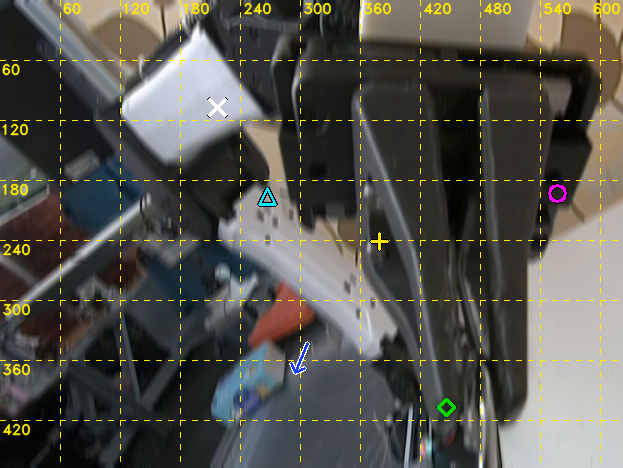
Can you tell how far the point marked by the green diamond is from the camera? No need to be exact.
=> The photo places the point marked by the green diamond at a depth of 9 cm.
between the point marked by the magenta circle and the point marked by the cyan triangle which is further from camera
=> Measured from the camera, the farther of the point marked by the magenta circle and the point marked by the cyan triangle is the point marked by the cyan triangle.
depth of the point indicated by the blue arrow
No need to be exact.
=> The estimated depth of the point indicated by the blue arrow from the camera is 91 cm.
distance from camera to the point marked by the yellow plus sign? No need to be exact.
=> In this image, the depth of the point marked by the yellow plus sign is roughly 14 cm.
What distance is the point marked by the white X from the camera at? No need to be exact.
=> Relative to the camera, the point marked by the white X sits at a depth of 34 cm.
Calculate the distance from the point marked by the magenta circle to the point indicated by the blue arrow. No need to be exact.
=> The point marked by the magenta circle and the point indicated by the blue arrow sit about 83 cm from each other.
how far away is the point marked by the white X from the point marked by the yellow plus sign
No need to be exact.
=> Measured point to point, the point marked by the yellow plus sign and the point marked by the white X are 22 cm apart.
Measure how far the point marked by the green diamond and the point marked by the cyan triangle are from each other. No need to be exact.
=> The point marked by the green diamond and the point marked by the cyan triangle sit about 39 cm from each other.
